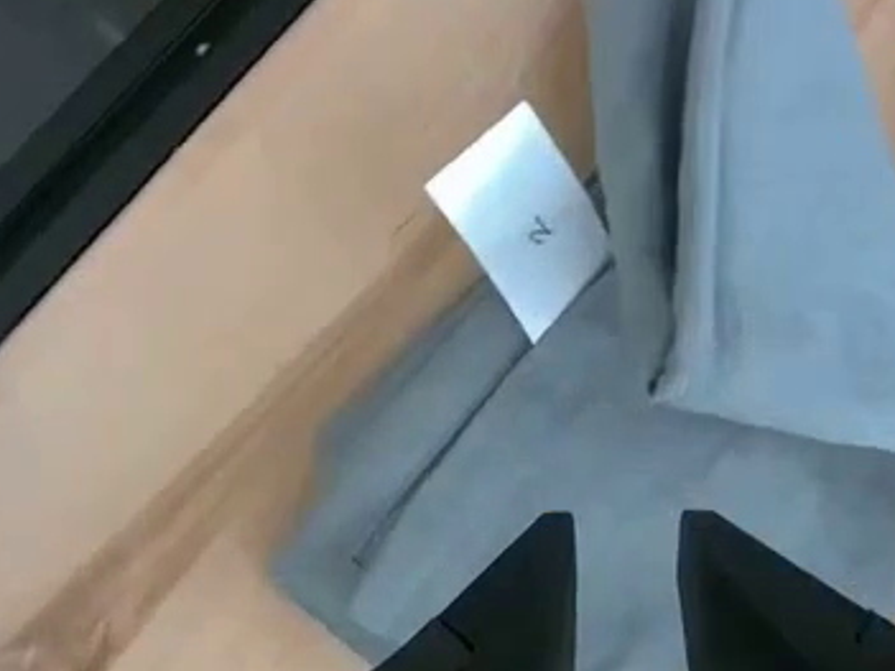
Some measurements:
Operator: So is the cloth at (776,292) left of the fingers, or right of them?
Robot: right
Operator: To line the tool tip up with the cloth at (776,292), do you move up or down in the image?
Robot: up
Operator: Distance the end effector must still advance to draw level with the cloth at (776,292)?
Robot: 3.6 inches
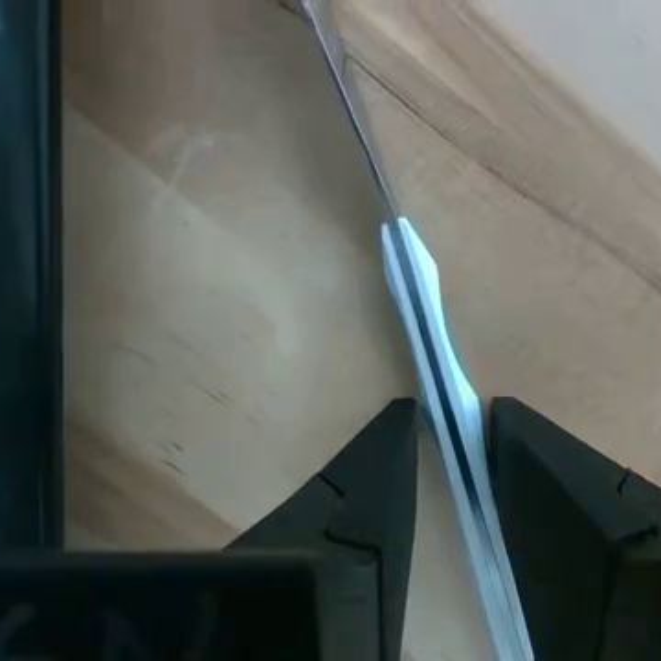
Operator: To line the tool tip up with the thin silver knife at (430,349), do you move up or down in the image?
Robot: up
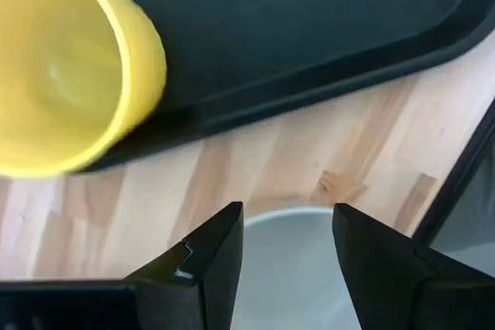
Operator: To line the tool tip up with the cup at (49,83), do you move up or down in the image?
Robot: up
